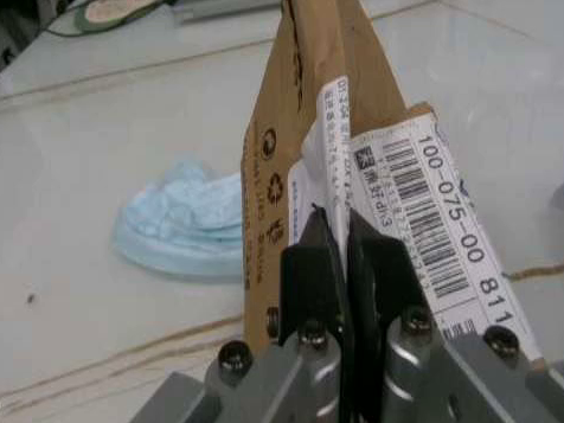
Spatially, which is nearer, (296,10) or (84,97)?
(296,10)

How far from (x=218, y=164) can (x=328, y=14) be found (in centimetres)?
21.7

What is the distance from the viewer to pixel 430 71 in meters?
0.340

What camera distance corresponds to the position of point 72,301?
29.5 centimetres

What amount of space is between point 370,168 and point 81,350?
0.224 metres

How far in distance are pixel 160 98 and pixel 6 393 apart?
263 millimetres

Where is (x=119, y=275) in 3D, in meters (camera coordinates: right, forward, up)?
(-0.125, 0.298, -0.037)

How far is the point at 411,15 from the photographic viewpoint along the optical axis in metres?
0.402

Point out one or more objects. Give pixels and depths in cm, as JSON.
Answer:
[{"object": "box", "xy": [327, 121], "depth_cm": 13.2}]

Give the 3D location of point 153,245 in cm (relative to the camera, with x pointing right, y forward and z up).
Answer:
(-9.7, 29.3, -2.0)

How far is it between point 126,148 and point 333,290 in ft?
1.152

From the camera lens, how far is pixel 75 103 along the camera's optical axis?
1.612ft

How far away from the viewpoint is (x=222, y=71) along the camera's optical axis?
17.23 inches

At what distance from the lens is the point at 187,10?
0.529 m

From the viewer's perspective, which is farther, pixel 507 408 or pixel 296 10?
pixel 296 10

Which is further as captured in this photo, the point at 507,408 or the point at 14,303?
the point at 14,303

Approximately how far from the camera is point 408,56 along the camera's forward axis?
0.361m

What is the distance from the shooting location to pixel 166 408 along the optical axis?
7.2 centimetres
